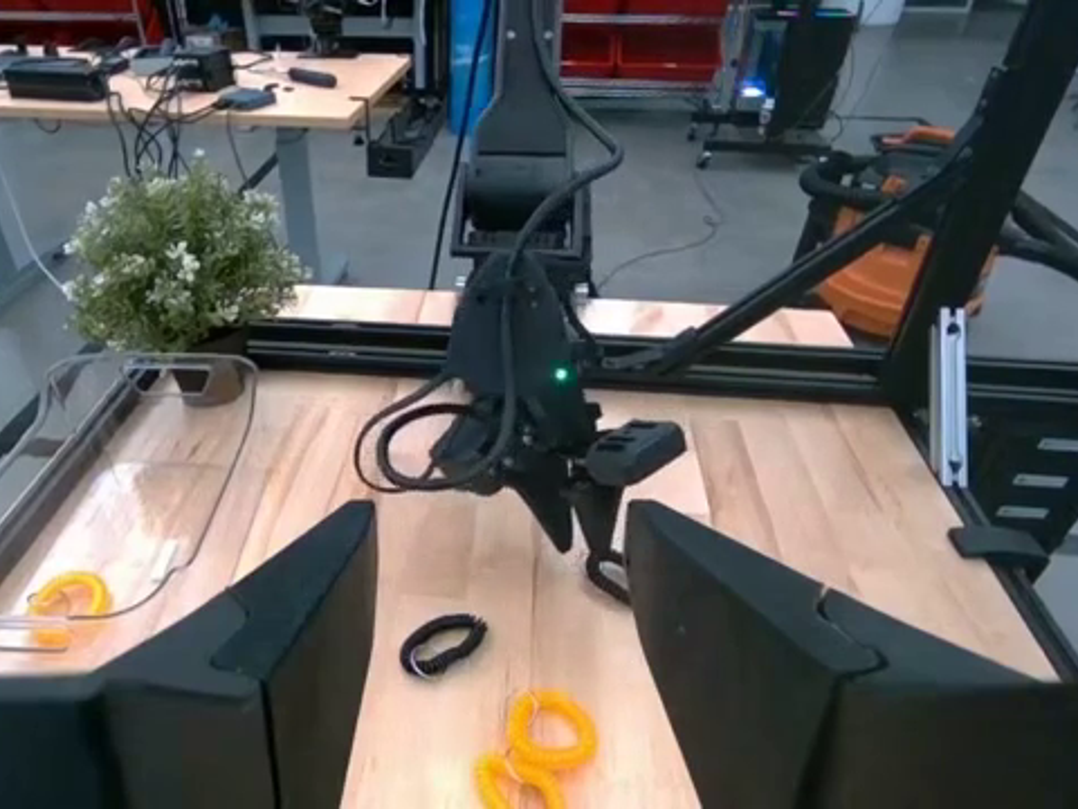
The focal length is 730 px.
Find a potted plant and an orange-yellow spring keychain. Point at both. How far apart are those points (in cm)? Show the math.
Potted plant: at (192, 277), depth ~ 57.5 cm
Orange-yellow spring keychain: at (531, 762), depth ~ 41.3 cm
Offset across the image ~ 39.4 cm
Depth offset = 57.5 - 41.3 = 16.2 cm
Straight-line distance = sqrt(offset across the image**2 + depth offset**2) = sqrt(39.4**2 + 16.2**2) = 42.6 cm
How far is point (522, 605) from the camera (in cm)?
51.0
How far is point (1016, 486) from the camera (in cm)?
69.8
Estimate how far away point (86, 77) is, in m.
1.90
